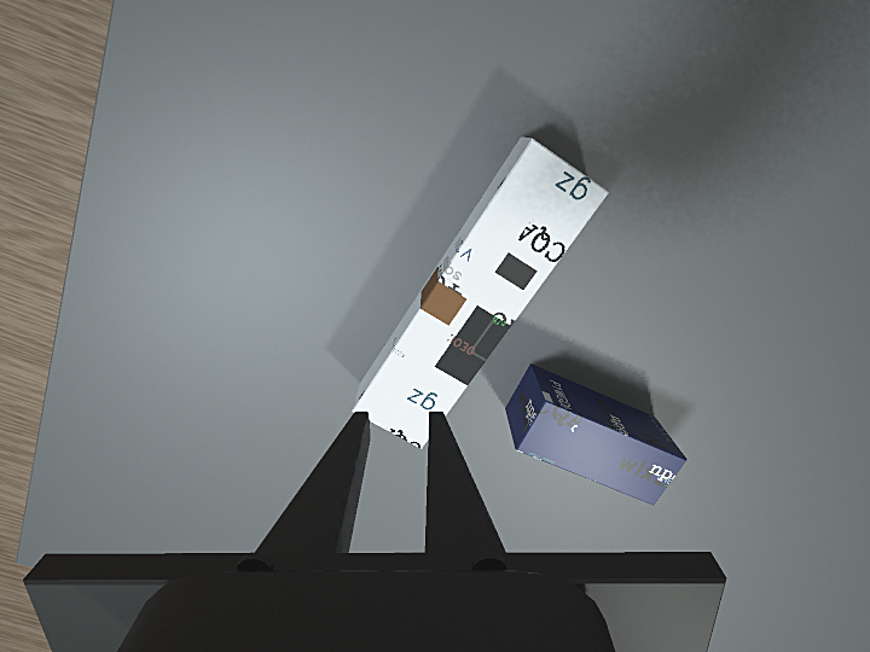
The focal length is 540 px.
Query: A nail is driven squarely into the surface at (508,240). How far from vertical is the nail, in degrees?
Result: 0
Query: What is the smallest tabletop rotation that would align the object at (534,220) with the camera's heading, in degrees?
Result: 33
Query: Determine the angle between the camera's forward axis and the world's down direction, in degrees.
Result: 20
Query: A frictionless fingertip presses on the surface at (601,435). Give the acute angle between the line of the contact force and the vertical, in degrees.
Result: 0
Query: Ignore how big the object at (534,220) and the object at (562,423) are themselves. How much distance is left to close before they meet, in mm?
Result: 38
